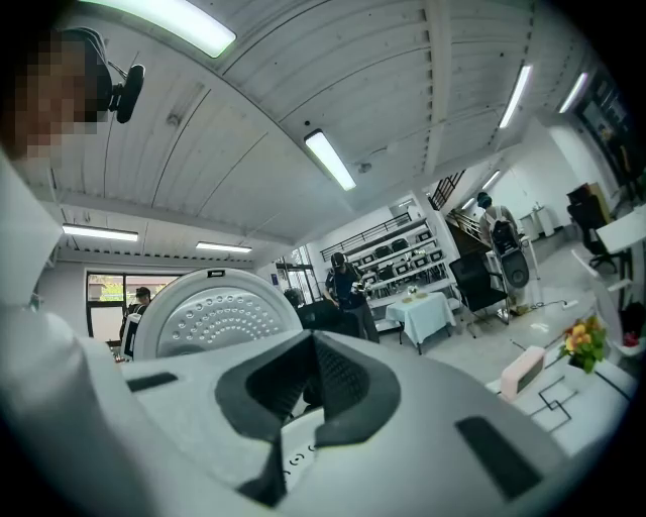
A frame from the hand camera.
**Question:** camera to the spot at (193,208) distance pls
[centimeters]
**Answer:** Estimated at 190.1 cm.

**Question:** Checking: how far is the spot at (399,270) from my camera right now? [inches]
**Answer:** Looks like 105.7 in.

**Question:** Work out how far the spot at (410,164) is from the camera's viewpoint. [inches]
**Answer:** The spot at (410,164) sits about 93.6 in away.

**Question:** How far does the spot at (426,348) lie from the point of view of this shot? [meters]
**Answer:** I'd estimate 1.575 m.

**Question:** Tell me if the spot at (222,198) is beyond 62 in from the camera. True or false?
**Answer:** true

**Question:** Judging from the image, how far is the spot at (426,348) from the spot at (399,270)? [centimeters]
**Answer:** I get 148.2 cm.

